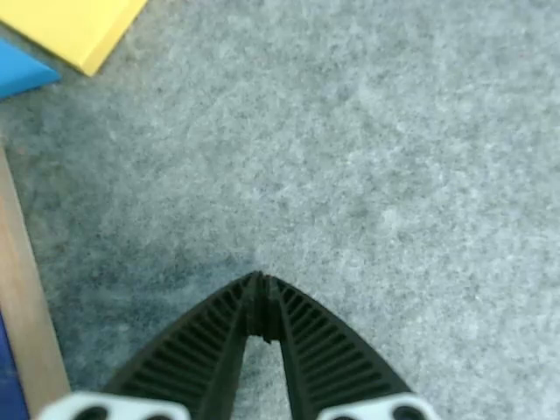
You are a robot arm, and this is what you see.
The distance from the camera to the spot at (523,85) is 14 cm.
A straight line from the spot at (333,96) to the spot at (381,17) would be 4 cm long.
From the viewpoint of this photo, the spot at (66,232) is 14 cm away.
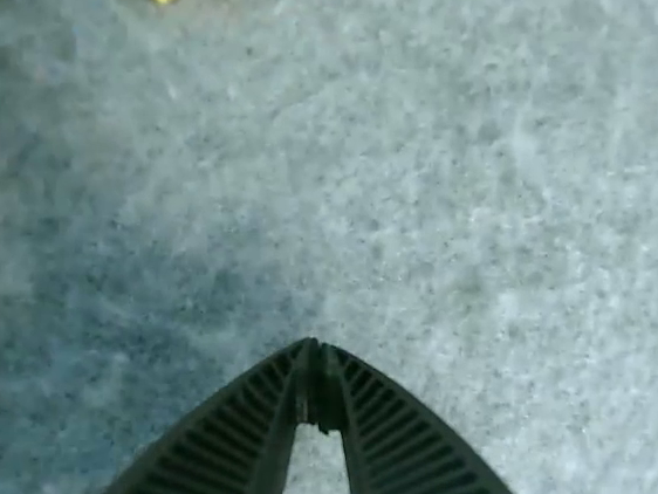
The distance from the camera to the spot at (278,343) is 13 cm.
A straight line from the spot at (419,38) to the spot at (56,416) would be 13 cm long.
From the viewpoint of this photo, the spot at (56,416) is 13 cm away.
